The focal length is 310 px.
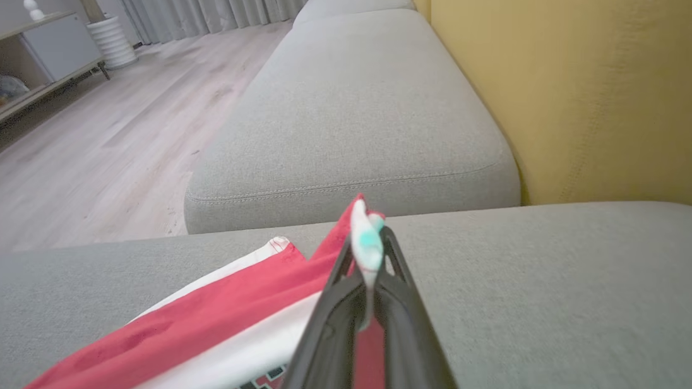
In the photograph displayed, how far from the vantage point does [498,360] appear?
0.670 ft

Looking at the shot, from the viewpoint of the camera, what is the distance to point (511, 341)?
213 millimetres

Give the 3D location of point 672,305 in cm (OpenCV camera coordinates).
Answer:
(25.5, 8.6, 21.3)

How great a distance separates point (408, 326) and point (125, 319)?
32.6 centimetres

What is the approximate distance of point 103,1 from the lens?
2.903 metres

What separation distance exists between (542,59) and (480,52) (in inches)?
10.71

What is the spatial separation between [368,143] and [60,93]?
10.109 feet

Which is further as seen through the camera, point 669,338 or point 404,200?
point 404,200

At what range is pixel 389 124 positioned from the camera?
53.0 cm

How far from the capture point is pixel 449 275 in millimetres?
268

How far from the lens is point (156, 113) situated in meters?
1.803

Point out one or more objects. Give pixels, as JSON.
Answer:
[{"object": "garment", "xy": [215, 333]}]

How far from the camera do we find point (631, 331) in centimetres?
20.4

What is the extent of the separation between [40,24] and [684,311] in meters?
3.083

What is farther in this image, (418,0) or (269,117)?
(418,0)

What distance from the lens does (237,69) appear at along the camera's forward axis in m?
2.215

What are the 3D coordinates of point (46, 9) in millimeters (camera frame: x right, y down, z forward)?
(-2238, -1382, 2410)

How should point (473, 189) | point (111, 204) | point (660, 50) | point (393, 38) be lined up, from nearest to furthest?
point (660, 50)
point (473, 189)
point (393, 38)
point (111, 204)
